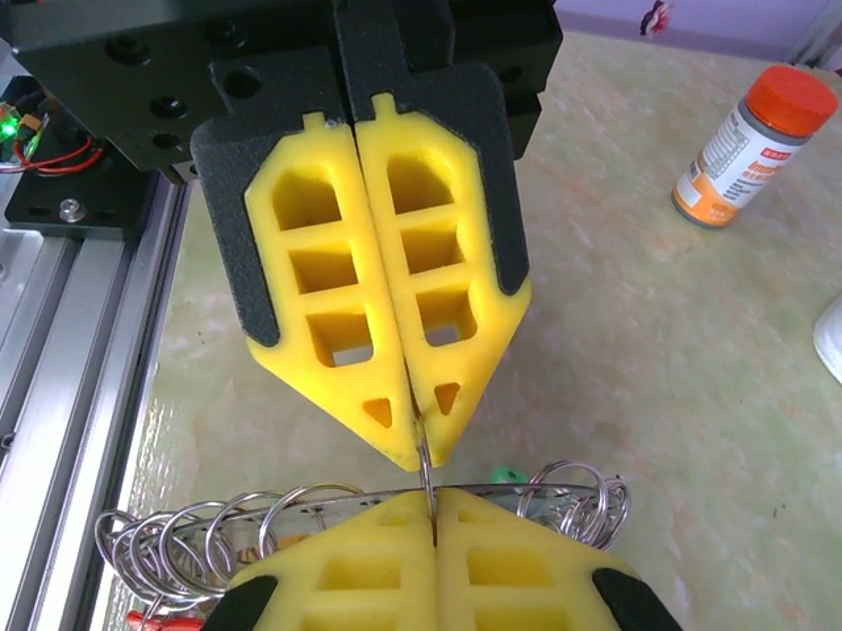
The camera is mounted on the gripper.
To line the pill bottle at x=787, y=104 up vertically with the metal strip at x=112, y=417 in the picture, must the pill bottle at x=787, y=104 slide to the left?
yes
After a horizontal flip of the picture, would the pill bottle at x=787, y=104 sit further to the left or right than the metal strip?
left
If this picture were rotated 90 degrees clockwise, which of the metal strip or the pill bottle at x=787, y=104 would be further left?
the metal strip
